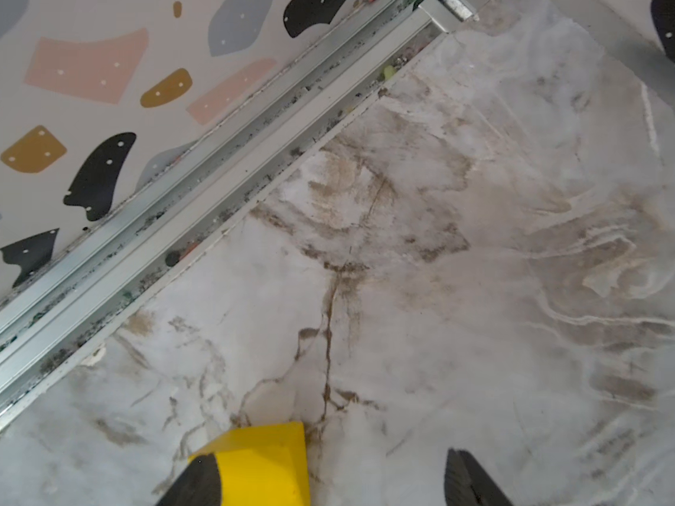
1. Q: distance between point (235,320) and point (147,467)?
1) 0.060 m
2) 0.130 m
1)
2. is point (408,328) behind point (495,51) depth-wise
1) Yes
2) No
2)
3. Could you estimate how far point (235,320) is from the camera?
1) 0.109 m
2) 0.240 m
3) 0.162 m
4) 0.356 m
3)
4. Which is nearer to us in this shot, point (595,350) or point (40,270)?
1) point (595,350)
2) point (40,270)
1)
